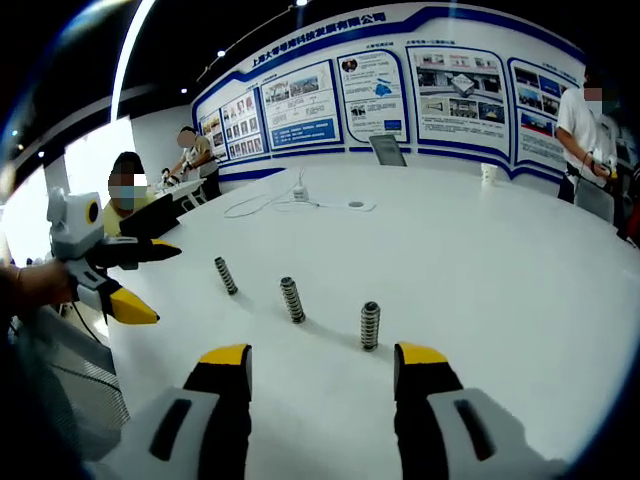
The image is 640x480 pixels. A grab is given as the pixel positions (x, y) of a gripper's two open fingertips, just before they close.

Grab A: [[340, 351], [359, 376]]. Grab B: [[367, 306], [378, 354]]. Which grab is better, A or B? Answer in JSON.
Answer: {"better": "B", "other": "misses"}

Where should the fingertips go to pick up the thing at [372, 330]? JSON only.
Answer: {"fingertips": [[359, 320], [380, 338]]}

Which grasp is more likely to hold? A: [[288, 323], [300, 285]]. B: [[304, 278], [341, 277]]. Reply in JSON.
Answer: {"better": "A", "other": "misses"}

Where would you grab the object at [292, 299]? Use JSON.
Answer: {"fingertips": [[274, 302], [314, 301]]}

